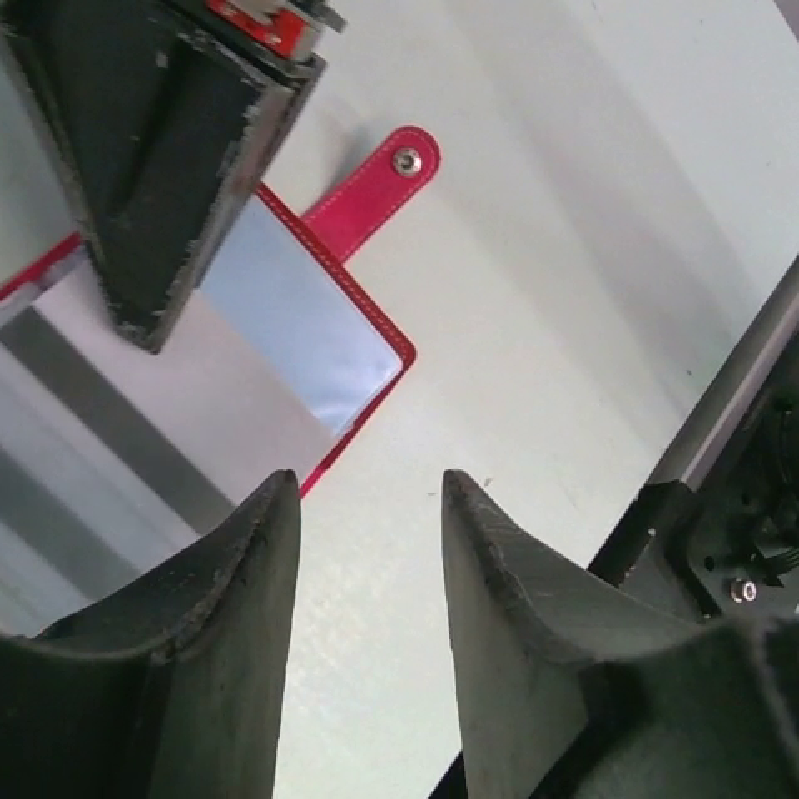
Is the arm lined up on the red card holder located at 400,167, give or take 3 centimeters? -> yep
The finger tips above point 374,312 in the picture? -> nope
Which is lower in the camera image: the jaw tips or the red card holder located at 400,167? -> the jaw tips
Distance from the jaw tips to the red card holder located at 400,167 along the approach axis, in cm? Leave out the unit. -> 14.2
